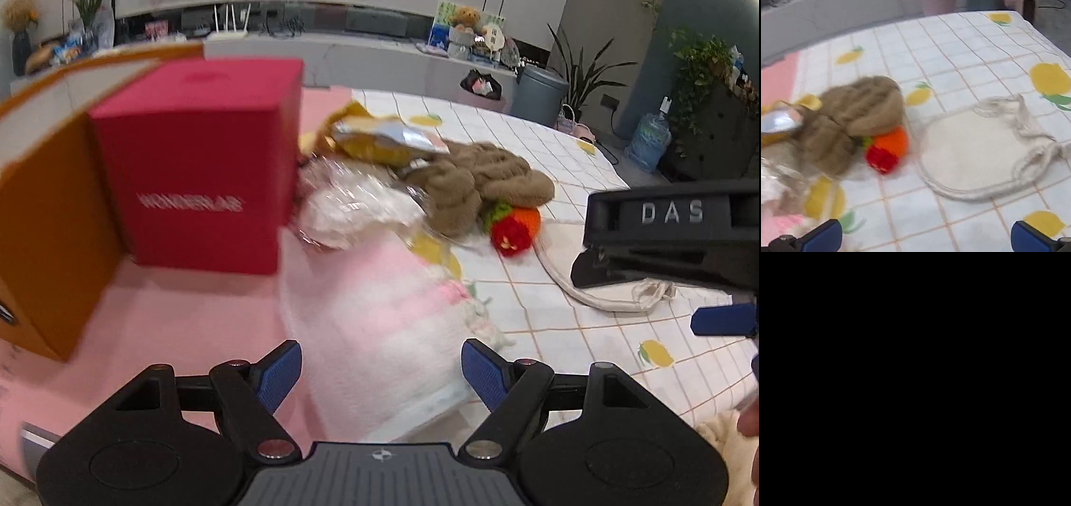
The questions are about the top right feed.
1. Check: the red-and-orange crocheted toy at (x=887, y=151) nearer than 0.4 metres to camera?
Yep
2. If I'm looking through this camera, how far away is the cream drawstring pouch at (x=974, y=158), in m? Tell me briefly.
Depth: 0.264 metres.
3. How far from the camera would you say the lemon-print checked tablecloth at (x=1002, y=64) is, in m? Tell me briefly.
0.388 metres from the camera.
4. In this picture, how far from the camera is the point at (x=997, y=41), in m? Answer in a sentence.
The point at (x=997, y=41) sits about 0.443 metres away.
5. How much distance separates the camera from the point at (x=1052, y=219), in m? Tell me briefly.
0.207 metres, roughly.
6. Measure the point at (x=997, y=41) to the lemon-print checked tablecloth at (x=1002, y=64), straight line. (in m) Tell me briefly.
About 0.079 metres, straight-line.
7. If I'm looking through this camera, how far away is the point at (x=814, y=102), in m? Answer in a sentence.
I'd estimate 0.294 metres.
